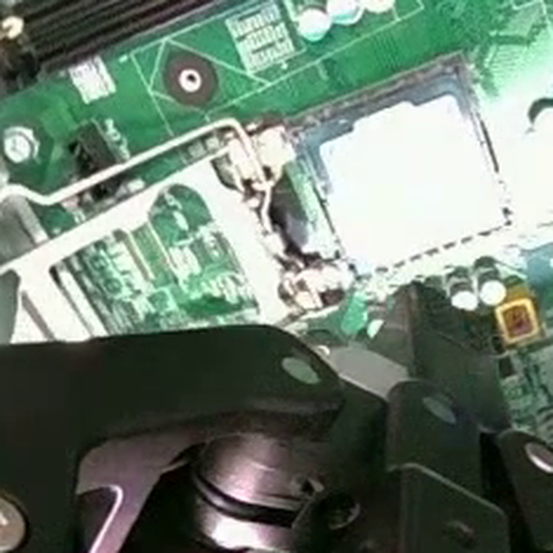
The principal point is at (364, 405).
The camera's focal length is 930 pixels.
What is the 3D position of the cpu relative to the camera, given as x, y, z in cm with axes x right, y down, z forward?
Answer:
(1.1, -5.3, 21.5)
